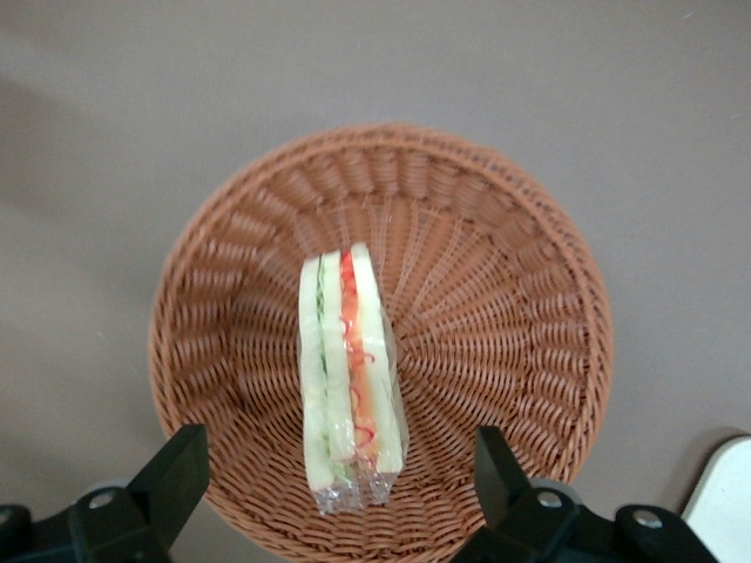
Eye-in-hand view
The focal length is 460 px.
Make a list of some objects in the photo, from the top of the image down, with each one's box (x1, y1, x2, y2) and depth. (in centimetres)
brown wicker basket: [150, 124, 611, 562]; 32.2 cm
wrapped sandwich: [299, 243, 408, 514]; 22.9 cm

